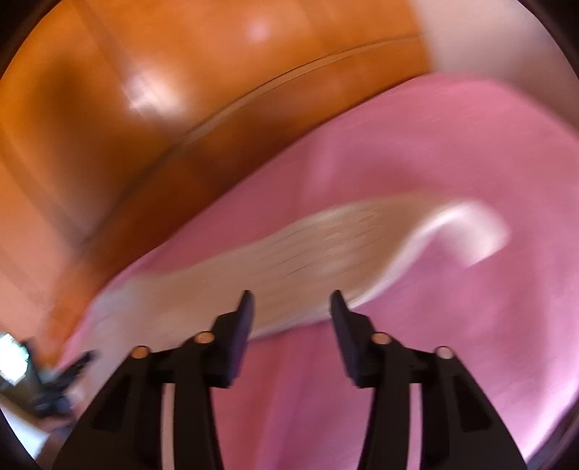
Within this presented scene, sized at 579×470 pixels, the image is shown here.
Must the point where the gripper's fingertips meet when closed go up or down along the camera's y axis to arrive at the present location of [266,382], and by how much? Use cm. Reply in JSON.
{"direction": "down", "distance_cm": 8.1}

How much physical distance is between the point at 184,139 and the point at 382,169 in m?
0.36

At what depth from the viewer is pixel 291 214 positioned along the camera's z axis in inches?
11.19

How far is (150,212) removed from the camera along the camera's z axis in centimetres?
42.7

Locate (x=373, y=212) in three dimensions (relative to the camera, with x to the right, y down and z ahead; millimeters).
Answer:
(85, -30, 210)

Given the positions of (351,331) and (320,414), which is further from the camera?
(320,414)

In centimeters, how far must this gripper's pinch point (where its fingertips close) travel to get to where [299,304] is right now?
6.6

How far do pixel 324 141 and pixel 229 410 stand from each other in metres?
0.40

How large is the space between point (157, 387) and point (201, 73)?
469mm

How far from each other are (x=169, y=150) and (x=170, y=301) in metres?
0.29

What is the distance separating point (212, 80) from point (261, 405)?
0.50 metres

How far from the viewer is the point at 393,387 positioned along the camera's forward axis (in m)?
0.05

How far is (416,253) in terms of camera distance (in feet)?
0.56

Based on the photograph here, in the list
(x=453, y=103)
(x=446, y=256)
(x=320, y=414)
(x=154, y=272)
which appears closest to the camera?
(x=320, y=414)

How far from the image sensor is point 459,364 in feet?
0.19

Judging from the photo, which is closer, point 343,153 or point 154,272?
point 343,153

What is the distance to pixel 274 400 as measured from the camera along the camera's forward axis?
0.488 ft

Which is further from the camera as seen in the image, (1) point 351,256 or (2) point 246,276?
(2) point 246,276

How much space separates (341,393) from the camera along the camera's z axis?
13.2 centimetres

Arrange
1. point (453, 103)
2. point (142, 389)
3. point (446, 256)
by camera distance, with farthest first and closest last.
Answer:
point (453, 103), point (446, 256), point (142, 389)

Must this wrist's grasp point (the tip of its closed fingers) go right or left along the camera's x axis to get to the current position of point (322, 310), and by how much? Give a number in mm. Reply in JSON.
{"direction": "right", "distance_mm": 27}

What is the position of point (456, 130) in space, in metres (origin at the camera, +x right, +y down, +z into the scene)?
(0.244, -0.163, 0.226)

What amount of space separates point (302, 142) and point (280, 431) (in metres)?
0.45

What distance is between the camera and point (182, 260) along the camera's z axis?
36.6 cm

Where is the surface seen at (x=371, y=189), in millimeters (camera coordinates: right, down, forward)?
(96, -61, 241)

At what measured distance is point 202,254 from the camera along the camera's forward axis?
1.112ft

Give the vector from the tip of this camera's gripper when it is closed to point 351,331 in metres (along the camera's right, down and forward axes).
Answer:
(0.025, 0.000, -0.044)
